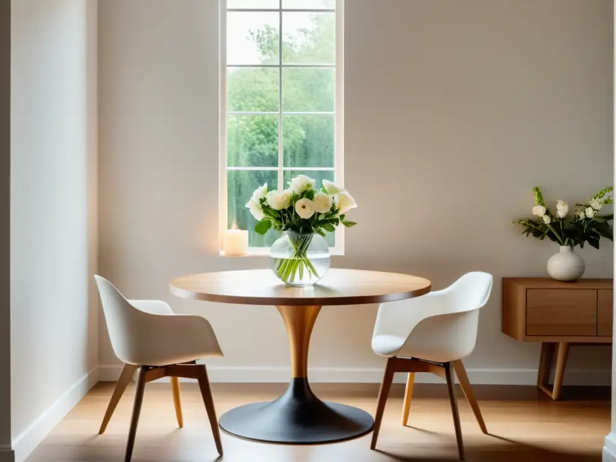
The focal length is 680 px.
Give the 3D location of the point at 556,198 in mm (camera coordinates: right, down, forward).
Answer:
(1442, -190, 3957)

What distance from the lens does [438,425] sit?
10.5 feet

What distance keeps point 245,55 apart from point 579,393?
273cm

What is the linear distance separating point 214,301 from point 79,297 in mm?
1334

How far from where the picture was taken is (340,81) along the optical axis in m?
4.05

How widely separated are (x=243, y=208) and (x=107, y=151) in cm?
85

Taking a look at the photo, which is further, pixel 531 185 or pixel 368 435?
pixel 531 185

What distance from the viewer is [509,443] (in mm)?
2967

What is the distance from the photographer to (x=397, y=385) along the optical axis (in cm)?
392

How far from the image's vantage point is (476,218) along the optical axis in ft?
13.0

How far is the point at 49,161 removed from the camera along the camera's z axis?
311 cm

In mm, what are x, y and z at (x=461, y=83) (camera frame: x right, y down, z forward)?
(887, -849, 3938)

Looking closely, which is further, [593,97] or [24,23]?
[593,97]

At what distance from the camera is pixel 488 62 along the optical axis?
155 inches

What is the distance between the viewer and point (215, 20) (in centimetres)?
394

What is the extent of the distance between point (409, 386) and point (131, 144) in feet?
6.84

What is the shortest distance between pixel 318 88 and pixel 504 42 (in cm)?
111

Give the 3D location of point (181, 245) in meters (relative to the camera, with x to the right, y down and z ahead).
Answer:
(-0.74, 0.09, 3.97)

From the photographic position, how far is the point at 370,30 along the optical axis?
3920 mm

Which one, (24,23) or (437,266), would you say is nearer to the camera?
(24,23)

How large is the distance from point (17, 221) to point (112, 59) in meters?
1.56
